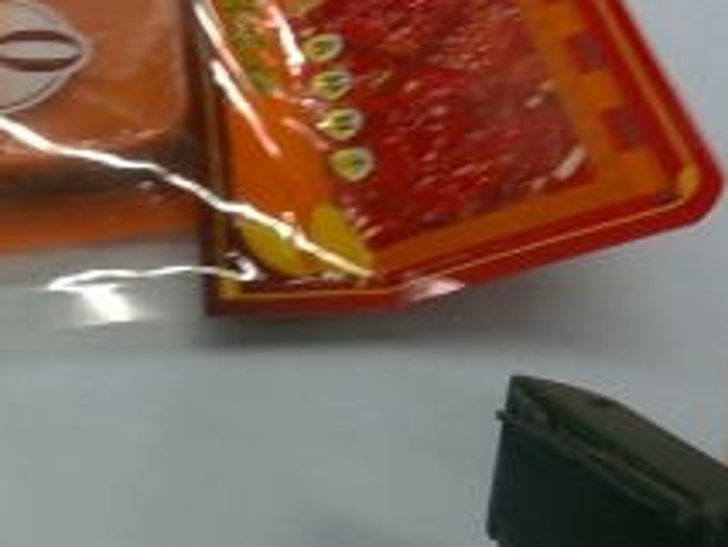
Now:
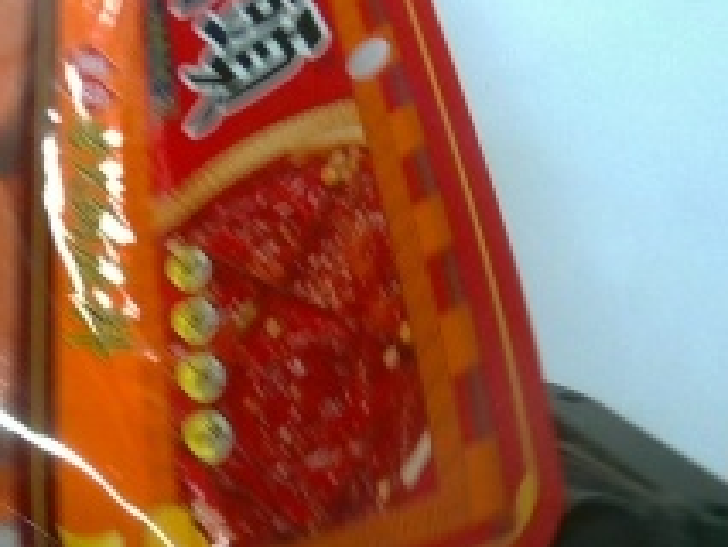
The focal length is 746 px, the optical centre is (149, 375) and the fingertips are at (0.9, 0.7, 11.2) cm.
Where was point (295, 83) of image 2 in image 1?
out of view
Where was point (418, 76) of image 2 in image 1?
out of view
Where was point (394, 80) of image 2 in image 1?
out of view
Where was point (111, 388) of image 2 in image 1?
[265, 121]
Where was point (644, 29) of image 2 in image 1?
out of view
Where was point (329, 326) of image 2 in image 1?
[469, 83]
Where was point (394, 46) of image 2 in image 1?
out of view
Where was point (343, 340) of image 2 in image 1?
[484, 91]
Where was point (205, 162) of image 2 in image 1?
out of view
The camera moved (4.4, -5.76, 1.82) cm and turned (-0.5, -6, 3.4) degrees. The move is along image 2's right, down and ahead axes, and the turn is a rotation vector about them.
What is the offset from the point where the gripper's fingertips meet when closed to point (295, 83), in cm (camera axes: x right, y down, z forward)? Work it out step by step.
Same point in image 1: out of view, so can't triangulate
Depth by eye: about 13.4 cm
Right of the camera = (x - centre x) * depth / focal length = (295 - 149) * 13.4 / 746 = 2.6 cm
Down from the camera = (y - centre y) * depth / focal length = (83 - 375) * 13.4 / 746 = -5.2 cm
From the fingertips = (right, down, depth) - fingertips = (2.6, -5.2, 13.4) - (0.9, 0.7, 11.2) = (1.7, -5.9, 2.2) cm
If I closed now, would that point be between the fingertips? no
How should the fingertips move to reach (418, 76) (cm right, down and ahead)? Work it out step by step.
Same point in image 1: out of view, so can't triangulate
Depth by eye: about 12.0 cm
Right of the camera = (x - centre x) * depth / focal length = (418 - 149) * 12.0 / 746 = 4.3 cm
Down from the camera = (y - centre y) * depth / focal length = (76 - 375) * 12.0 / 746 = -4.8 cm
From the fingertips = (right, down, depth) - fingertips = (4.3, -4.8, 12.0) - (0.9, 0.7, 11.2) = (3.4, -5.5, 0.8) cm
If I closed now, would that point be between the fingertips? no
